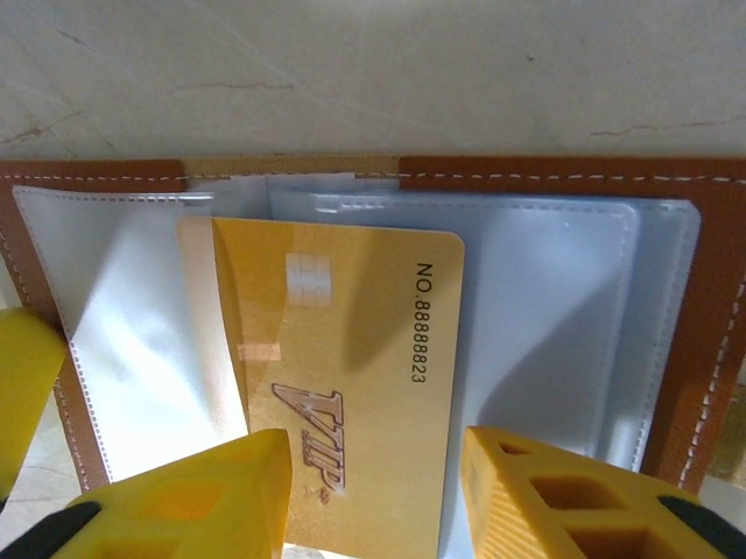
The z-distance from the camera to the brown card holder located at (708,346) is 80 millimeters.
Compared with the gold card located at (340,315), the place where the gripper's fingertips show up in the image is lower.
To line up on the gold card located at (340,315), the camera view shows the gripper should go up.
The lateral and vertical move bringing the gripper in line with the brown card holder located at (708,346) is 58 millimeters right and 27 millimeters up.
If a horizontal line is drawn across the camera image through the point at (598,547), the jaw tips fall above it.
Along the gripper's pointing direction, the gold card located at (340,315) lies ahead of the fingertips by 9 millimeters.
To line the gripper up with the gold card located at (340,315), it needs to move 7 millimeters left.
